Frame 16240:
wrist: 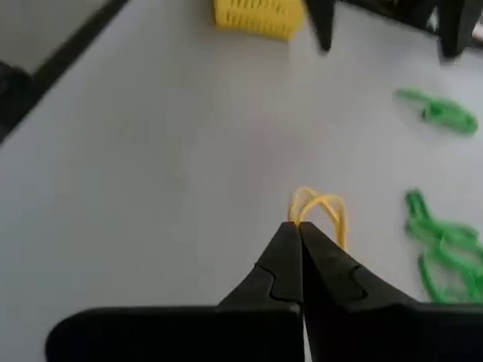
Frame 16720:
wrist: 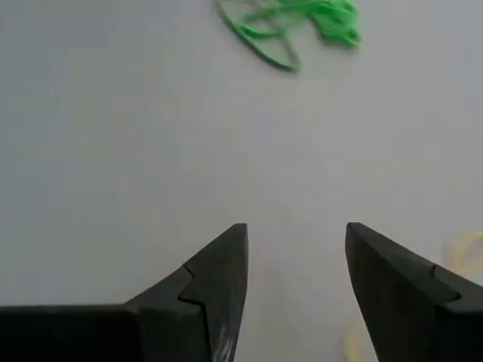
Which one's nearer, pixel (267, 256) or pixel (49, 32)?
pixel (267, 256)

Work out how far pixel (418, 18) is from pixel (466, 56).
42 mm

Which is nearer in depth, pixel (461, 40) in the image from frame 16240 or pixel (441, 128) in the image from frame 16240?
pixel (461, 40) in the image from frame 16240

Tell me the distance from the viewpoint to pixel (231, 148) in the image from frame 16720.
209 mm

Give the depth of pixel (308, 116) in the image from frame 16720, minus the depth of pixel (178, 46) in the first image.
-113 mm

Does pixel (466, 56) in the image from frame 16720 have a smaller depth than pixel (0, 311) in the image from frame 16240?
no

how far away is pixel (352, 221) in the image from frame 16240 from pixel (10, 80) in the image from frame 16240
257 mm

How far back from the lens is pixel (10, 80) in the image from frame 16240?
226 mm

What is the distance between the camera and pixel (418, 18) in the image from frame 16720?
220 mm

